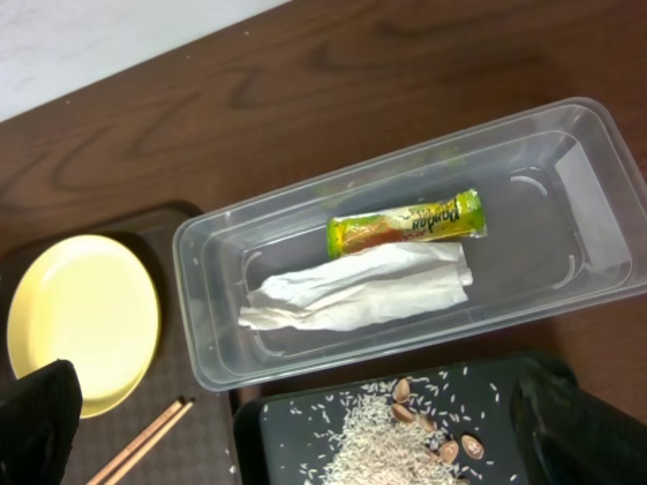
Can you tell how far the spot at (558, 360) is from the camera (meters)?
0.359

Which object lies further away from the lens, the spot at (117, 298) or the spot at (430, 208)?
spot at (117, 298)

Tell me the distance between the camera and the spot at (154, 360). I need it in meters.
0.429

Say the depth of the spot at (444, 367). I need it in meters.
0.374

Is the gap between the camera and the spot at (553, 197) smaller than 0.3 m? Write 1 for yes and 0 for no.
0

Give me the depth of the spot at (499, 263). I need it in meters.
0.378

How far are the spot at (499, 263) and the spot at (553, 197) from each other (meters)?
0.070

